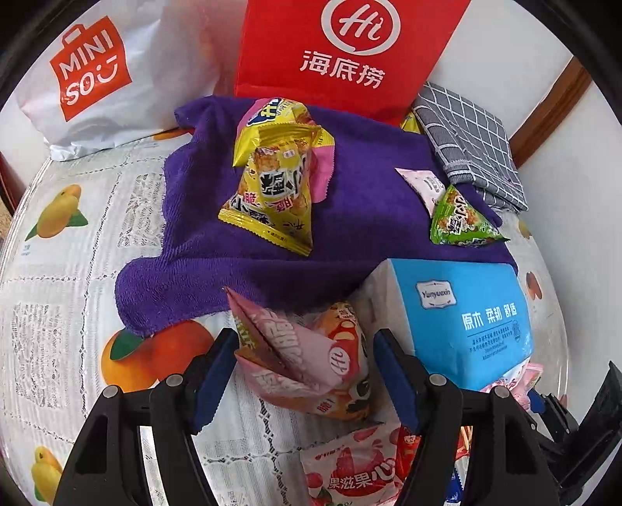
**Which is nearer to us in this shot, the spot at pixel <345, 352> or the spot at pixel <200, 421>?**
The spot at pixel <200, 421>

**Between the spot at pixel <410, 420> and the spot at pixel <353, 306>, how much farther out is the latter?**
3.6in

**Tell me which of the spot at pixel <449, 384> and the spot at pixel <145, 359> is more distant from the lens.**
The spot at pixel <145, 359>

**What is the distance between the camera and the spot at pixel <419, 406>?**
2.5in

**What's the 3D distance the spot at pixel <145, 359> to the spot at pixel <449, 384>?**
6.1in

**how far away is the spot at pixel <410, 420> from the spot at pixel <345, 352>**
1.5in

